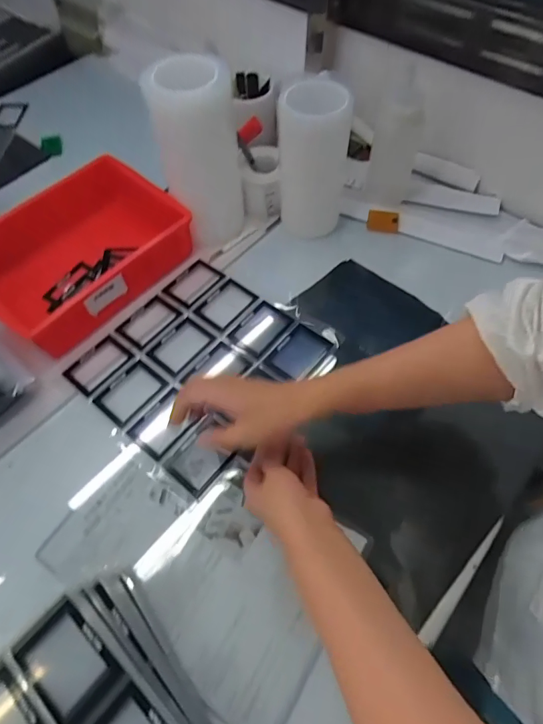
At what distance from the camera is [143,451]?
0.525 metres

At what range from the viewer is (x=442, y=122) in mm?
664

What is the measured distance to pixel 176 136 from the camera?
0.575m

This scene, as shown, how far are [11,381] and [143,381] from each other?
158 mm

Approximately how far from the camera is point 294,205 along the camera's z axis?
0.724 metres

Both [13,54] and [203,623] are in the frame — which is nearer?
[203,623]

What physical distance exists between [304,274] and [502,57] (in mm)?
400

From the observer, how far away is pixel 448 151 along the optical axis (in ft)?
2.305

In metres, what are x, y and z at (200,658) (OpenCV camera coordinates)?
(-0.070, 0.293, 0.420)

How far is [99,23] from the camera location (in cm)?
109.7

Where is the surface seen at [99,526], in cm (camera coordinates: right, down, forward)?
(-19.6, 18.8, 48.5)

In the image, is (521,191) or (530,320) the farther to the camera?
(521,191)

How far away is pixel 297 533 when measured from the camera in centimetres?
36.3

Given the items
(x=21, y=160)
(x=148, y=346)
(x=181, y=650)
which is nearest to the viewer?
(x=181, y=650)

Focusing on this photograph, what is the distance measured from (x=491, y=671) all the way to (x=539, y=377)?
32.7 centimetres

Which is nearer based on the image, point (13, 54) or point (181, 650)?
point (181, 650)

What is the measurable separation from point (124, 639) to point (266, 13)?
105.1 cm

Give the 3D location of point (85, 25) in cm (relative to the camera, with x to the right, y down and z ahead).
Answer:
(-49.1, -88.6, 111.8)

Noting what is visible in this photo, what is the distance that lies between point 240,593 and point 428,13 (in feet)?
2.661

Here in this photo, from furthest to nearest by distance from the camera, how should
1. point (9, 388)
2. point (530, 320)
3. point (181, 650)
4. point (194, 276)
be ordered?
point (194, 276) → point (9, 388) → point (181, 650) → point (530, 320)

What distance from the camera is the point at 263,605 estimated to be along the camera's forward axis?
0.452m

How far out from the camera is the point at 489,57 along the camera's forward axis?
1.961 ft

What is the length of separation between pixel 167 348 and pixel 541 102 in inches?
24.33
